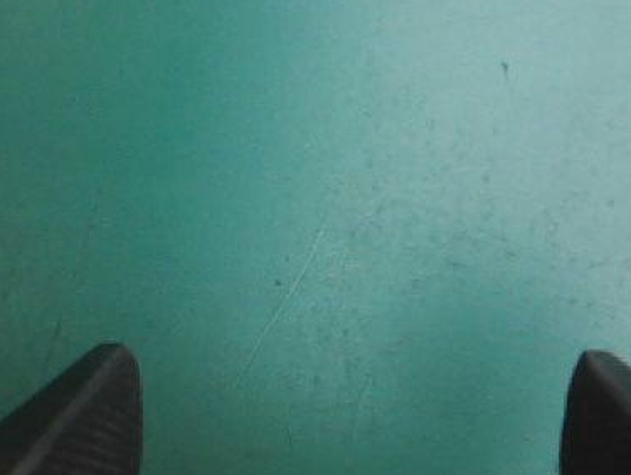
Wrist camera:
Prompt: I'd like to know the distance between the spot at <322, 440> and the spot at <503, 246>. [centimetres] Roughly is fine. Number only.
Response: 10

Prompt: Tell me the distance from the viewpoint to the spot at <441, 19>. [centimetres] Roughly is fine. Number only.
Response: 31

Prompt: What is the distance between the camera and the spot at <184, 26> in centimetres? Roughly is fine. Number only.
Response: 33

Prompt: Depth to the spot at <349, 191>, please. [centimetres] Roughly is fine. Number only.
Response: 31

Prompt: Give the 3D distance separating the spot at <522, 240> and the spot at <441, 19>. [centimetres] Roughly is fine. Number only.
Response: 9

